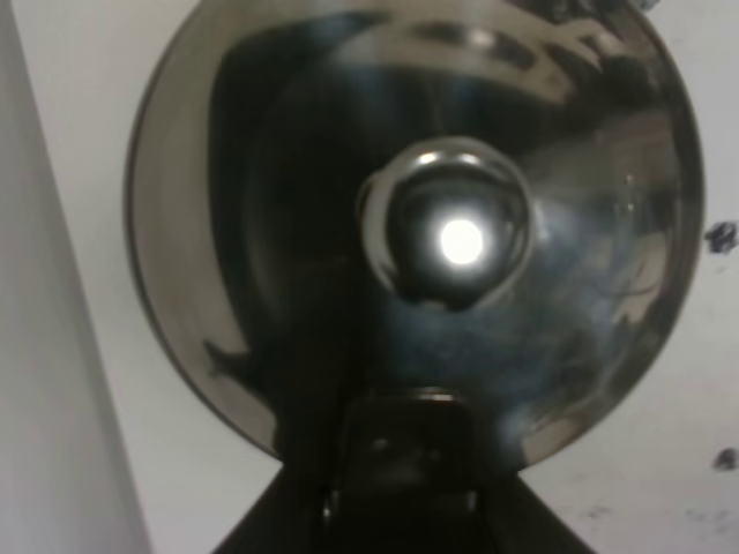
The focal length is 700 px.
The distance between the lens and the point at (75, 76) is 331 mm.
The distance between the lens and the point at (214, 496) is 357 mm.
The distance between the lens and the point at (46, 195) is 366 mm.
The distance between the lens and the point at (179, 465) is 363 mm.
The distance between the lens and the point at (166, 35) is 302 mm.
